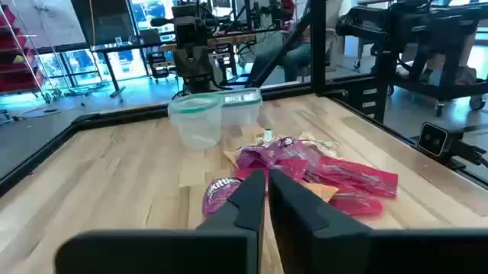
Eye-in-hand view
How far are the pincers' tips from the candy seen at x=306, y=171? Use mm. 228
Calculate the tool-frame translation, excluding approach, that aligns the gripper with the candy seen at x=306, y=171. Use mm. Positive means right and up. [68, -96]
